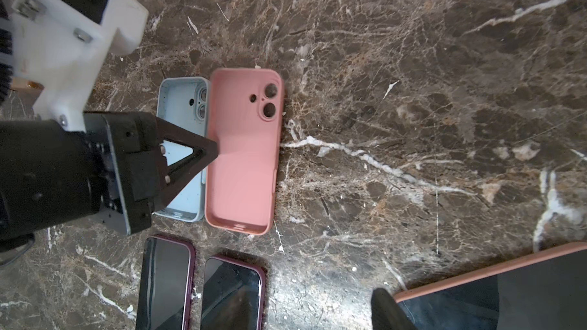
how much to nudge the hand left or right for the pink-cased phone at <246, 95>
62 mm left

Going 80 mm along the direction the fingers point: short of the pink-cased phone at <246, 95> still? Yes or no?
yes

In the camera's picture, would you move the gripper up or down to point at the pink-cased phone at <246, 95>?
up

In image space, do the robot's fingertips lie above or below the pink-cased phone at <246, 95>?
below

